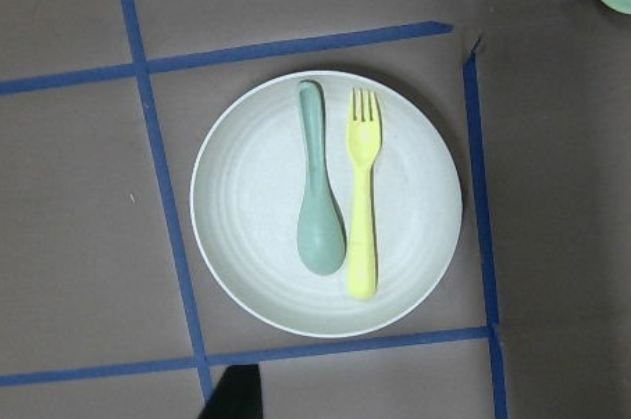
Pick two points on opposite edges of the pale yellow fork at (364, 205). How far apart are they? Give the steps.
True size ≈ 16.7 cm
Endpoints: (364, 89), (364, 300)
Size in pixels = 300 - 89 = 211 px
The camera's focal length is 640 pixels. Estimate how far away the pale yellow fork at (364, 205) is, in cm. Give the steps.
Distance = focal length · true size / size in pixels = 640 · 16.7 / 211 = 50.7 cm
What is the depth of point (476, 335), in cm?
52.8
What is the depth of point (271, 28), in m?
0.485
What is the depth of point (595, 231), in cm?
50.3
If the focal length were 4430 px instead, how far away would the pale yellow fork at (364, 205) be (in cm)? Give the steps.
Distance = focal length · true size / size in pixels = 4430 · 16.7 / 211 = 350.6 cm
